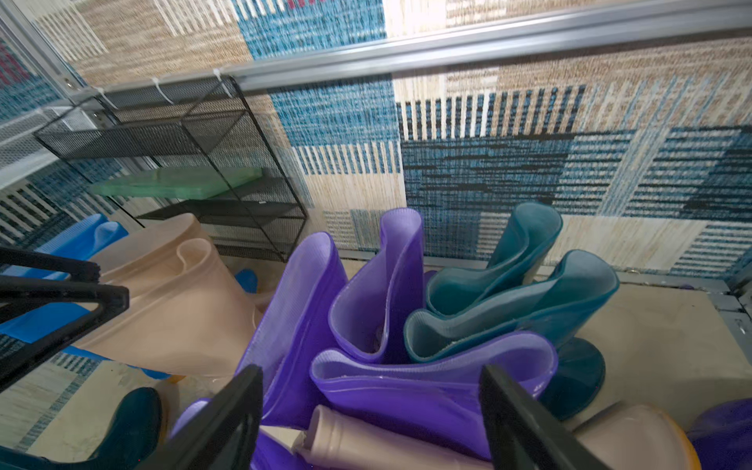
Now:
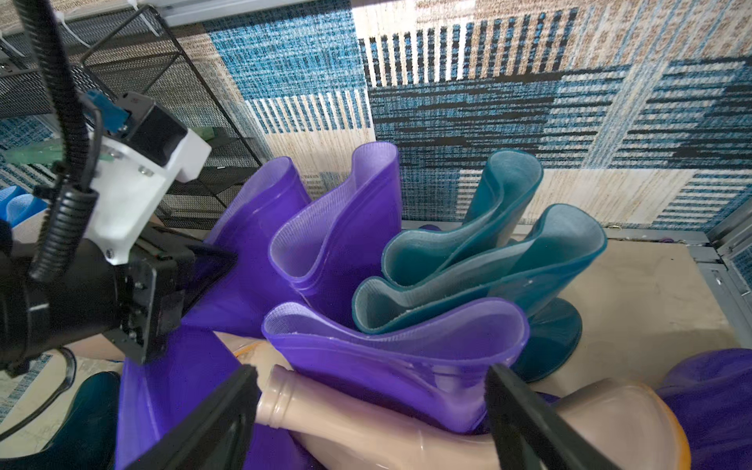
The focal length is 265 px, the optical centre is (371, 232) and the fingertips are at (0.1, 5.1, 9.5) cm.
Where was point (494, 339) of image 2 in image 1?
[525, 367]
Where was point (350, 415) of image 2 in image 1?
[395, 449]
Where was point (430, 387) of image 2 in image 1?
[470, 409]
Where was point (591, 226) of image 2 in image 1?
[605, 269]
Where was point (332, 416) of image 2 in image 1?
[379, 452]
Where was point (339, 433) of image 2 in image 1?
[386, 466]
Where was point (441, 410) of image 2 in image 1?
[477, 436]
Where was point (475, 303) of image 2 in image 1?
[509, 335]
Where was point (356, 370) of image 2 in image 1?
[399, 405]
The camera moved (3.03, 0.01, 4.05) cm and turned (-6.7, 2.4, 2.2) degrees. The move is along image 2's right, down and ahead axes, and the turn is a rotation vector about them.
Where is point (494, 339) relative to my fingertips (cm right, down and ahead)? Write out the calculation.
Same point in image 1: (525, 367)
Lens distortion: small, but non-square pixels can throw off triangulation
Depth by eye ≈ 14.5 cm
Right of the camera ≈ 6.7 cm
Down from the camera ≈ 5.5 cm
Offset = (right, down, depth) - fingertips = (6.7, 5.5, 14.5) - (0.1, 5.1, 9.5) = (6.6, 0.4, 5.0) cm
If I closed now, would that point be between the fingertips? no
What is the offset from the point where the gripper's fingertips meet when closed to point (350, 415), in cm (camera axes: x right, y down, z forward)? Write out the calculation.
Same point in image 1: (395, 449)
Lens distortion: small
With the camera's turn undone = (395, 449) rotated by (6.7, -2.4, -2.2) degrees = (389, 400)
Disparity in x = 389 - 350 = 39 px
Pixels from centre = 389 - 371 = 18 px
Depth = (focal length · move right - pixels from centre · move ahead) / disparity = (265 · 3.03 - 18 · 4.05) / 39 = (802.95 - 72.9) / 39 = 730.05 / 39 = 18.7 cm
Right of the camera ≈ -1.5 cm
Down from the camera ≈ 12.1 cm
Offset = (right, down, depth) - fingertips = (-1.5, 12.1, 18.7) - (0.1, 5.1, 9.5) = (-1.6, 7.0, 9.2) cm
If I closed now, would that point be between the fingertips? no
